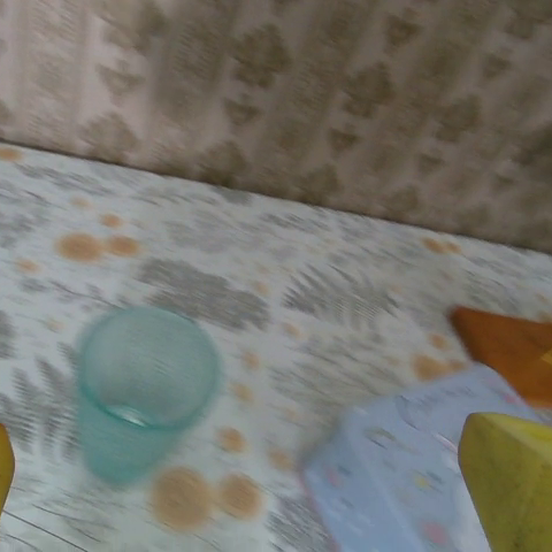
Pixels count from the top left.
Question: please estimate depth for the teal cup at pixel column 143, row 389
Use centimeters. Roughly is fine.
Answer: About 27 cm.

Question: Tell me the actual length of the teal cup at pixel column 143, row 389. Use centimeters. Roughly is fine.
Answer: About 10 cm.

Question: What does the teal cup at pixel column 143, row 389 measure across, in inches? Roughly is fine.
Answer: About 3 in.

